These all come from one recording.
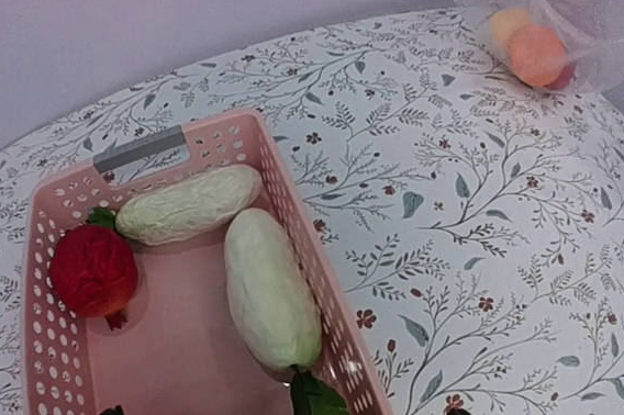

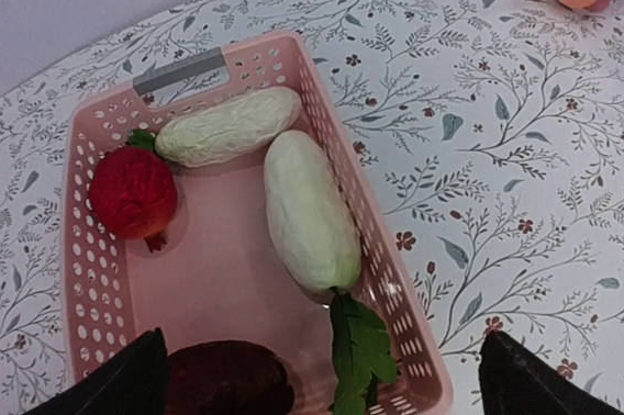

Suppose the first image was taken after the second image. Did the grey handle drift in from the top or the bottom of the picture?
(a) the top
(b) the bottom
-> a
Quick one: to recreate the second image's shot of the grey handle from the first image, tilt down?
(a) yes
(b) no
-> a
